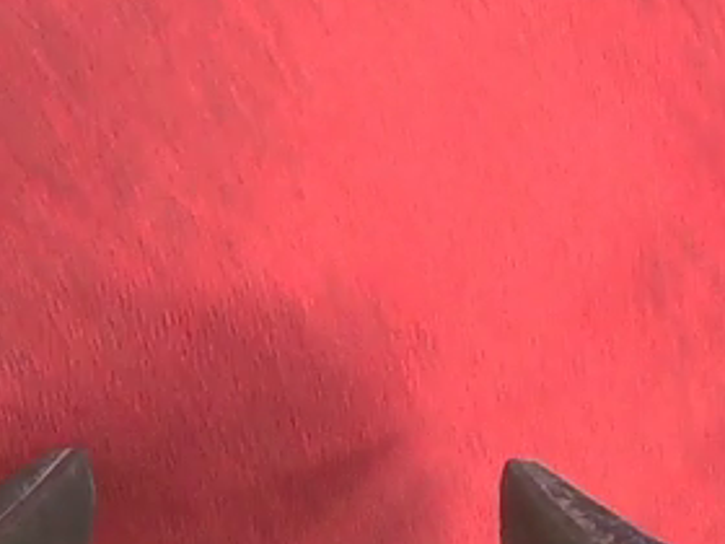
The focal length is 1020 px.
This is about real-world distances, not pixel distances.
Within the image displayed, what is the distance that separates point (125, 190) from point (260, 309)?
2.7 centimetres

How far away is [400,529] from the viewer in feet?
0.565

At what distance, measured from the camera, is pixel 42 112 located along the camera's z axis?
0.138 m

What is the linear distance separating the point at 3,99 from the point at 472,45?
71 mm

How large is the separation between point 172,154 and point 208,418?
0.040 meters

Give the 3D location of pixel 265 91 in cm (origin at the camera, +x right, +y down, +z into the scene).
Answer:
(-1.4, -2.6, 15.0)

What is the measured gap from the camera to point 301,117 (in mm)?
152

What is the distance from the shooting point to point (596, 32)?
0.169 m

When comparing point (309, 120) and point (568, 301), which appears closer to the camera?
point (309, 120)

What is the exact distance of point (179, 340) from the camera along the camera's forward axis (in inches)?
5.94

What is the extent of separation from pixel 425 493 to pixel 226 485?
0.036 m

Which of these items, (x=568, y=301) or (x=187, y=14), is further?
(x=568, y=301)

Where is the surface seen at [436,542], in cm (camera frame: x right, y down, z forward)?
(1.3, 4.7, 17.6)

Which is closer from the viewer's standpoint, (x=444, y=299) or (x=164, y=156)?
(x=164, y=156)

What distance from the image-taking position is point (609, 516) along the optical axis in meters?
0.117

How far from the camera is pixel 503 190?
168 millimetres

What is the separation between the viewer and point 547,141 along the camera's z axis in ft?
0.556

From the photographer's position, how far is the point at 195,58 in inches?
5.70

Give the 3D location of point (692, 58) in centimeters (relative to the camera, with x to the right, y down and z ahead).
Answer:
(5.5, -3.6, 17.7)
